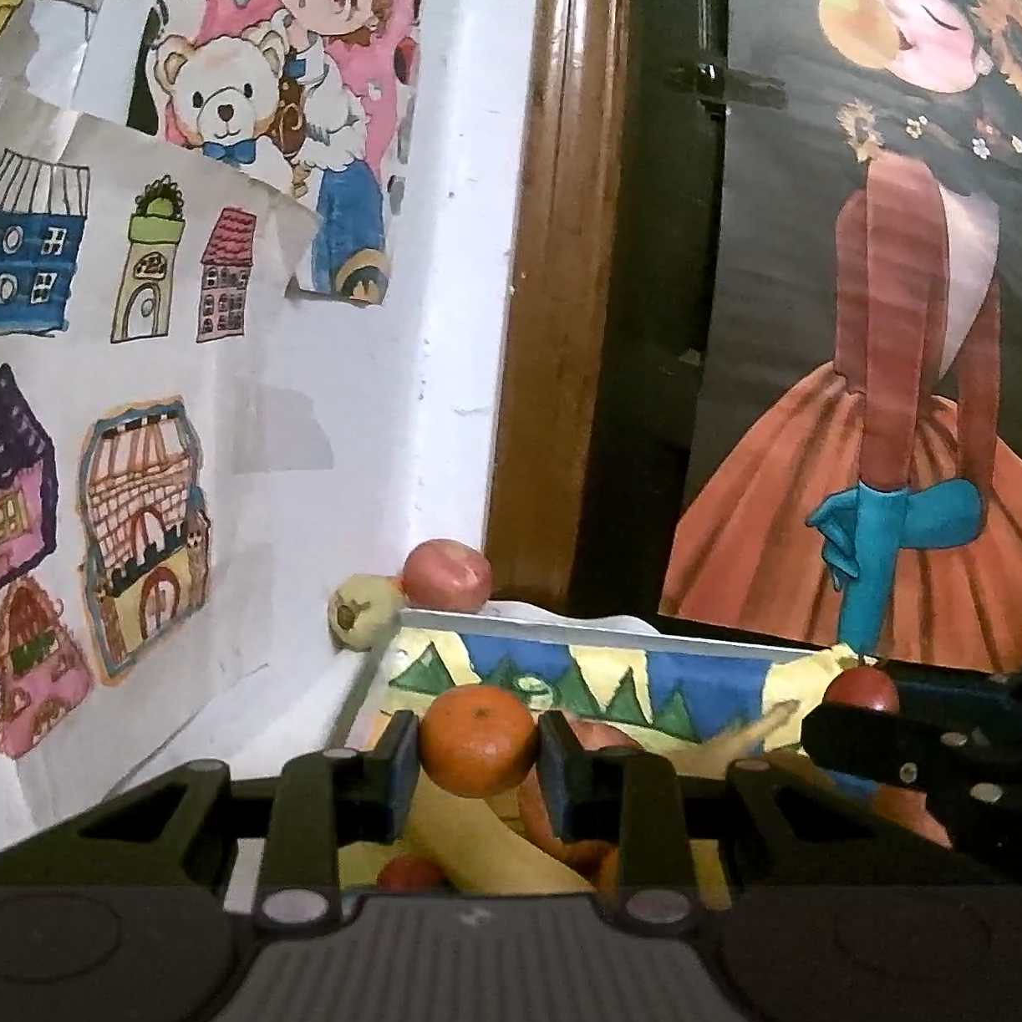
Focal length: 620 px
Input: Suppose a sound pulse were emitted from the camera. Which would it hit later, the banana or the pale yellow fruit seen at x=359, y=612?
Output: The pale yellow fruit.
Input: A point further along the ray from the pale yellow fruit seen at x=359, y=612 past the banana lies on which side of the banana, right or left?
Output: Right.
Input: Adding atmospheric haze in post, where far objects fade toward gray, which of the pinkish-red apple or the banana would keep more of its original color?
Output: The banana.
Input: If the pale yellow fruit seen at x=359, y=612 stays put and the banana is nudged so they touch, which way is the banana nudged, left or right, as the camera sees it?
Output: Left.
